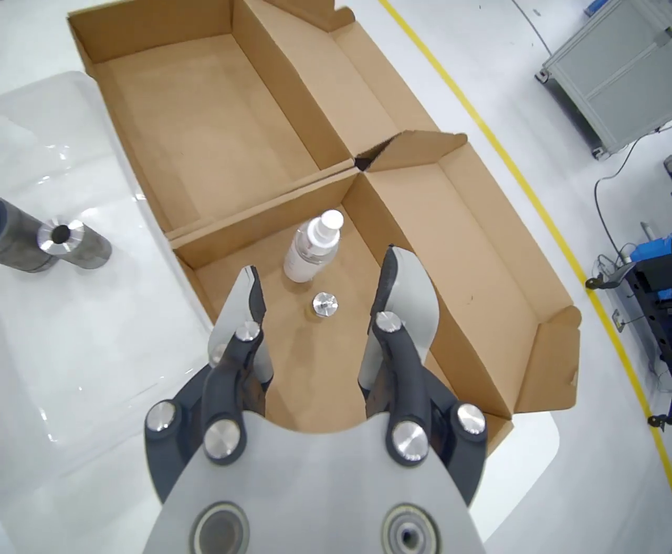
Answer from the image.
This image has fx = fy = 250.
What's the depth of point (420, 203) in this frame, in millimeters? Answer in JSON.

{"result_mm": 319}

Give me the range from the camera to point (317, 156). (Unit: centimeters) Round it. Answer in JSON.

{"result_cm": 34}

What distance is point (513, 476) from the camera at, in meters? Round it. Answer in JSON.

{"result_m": 0.30}

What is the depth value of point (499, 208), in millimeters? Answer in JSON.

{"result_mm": 389}

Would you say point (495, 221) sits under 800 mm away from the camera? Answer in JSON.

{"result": true}

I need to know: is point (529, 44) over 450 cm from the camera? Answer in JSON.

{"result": false}

